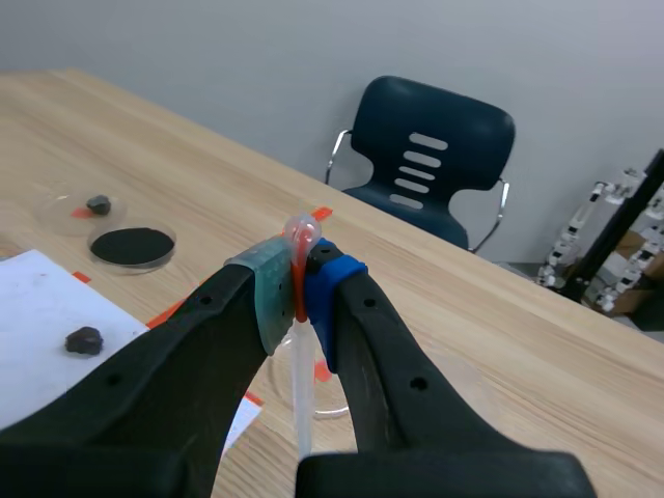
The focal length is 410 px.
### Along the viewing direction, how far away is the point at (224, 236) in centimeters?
About 50.3cm

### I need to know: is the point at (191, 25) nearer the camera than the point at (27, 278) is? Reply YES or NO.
NO

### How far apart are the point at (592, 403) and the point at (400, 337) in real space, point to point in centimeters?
About 45.4cm

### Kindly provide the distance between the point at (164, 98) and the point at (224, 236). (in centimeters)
About 87.4cm

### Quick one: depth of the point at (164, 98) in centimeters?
About 117.5cm

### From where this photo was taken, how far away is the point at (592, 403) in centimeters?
About 42.2cm

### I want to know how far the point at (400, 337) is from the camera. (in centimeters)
About 7.6cm

